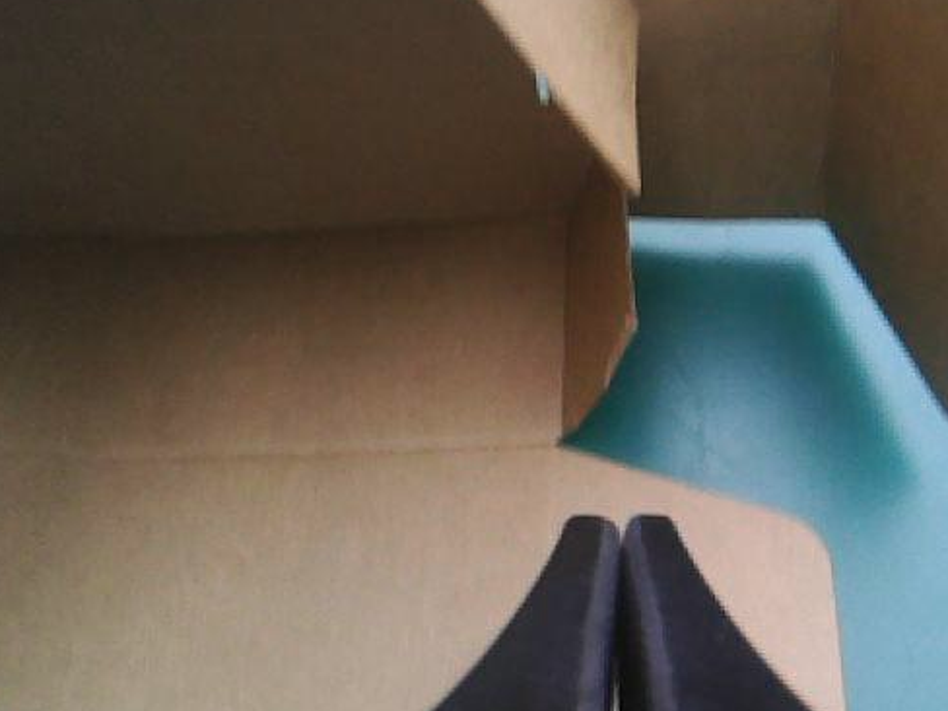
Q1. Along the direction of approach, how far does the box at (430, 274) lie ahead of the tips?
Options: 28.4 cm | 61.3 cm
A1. 28.4 cm

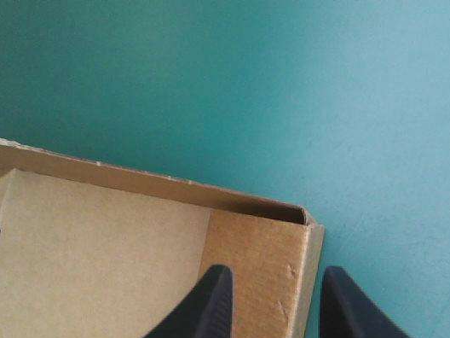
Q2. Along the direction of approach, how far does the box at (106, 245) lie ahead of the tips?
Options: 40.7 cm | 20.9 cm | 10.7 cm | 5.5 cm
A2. 20.9 cm

